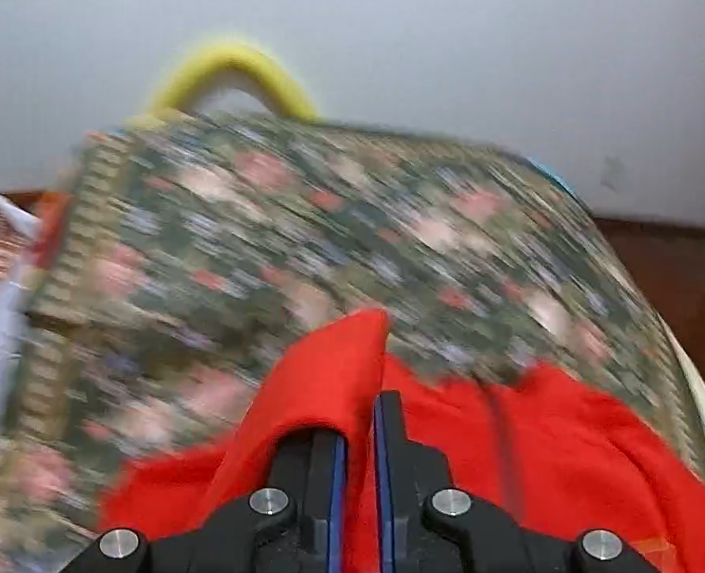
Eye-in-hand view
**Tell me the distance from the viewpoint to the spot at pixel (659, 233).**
Approx. 1714 millimetres.

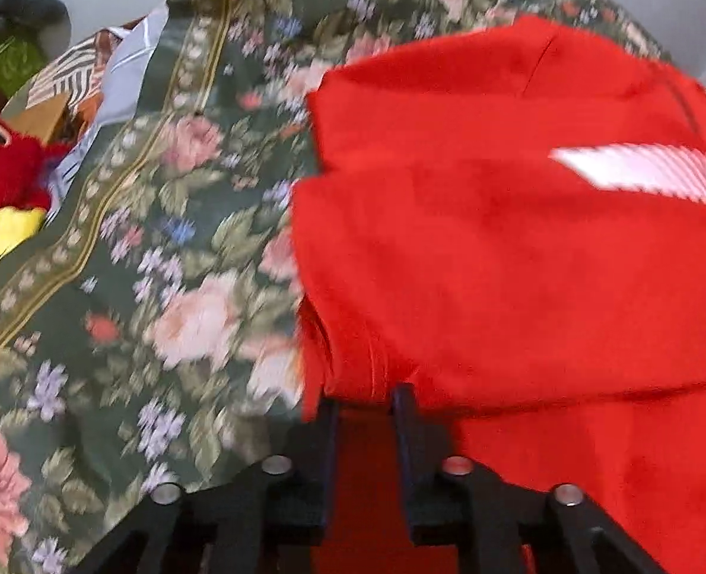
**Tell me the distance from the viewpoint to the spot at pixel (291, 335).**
Approx. 159 millimetres.

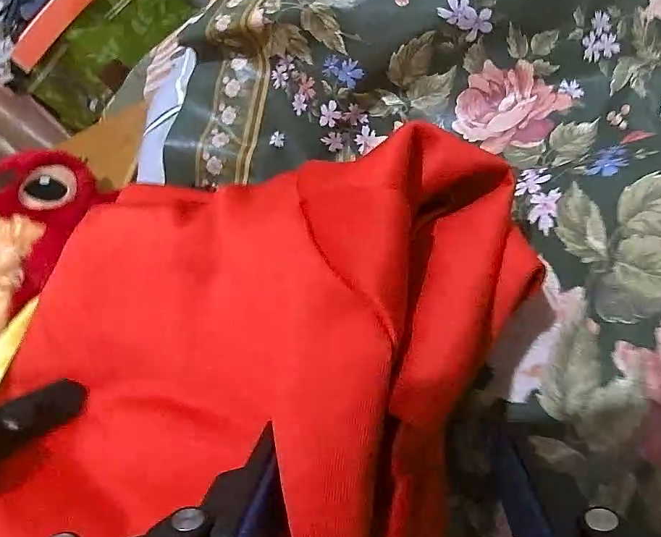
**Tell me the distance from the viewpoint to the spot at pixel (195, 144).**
Approx. 287 millimetres.

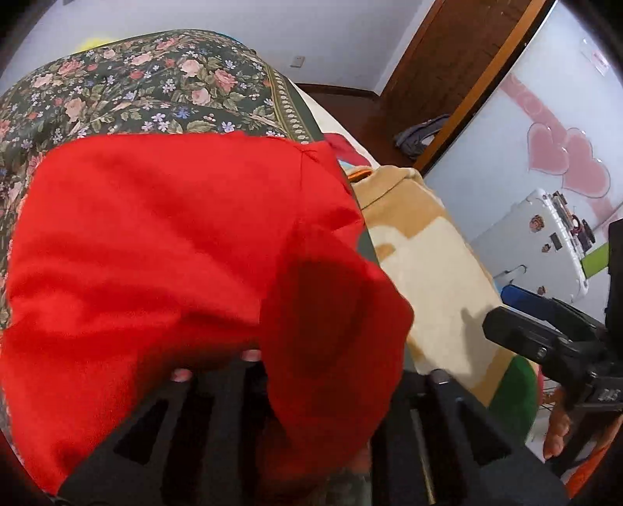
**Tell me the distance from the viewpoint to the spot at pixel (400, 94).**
Approx. 1539 millimetres.

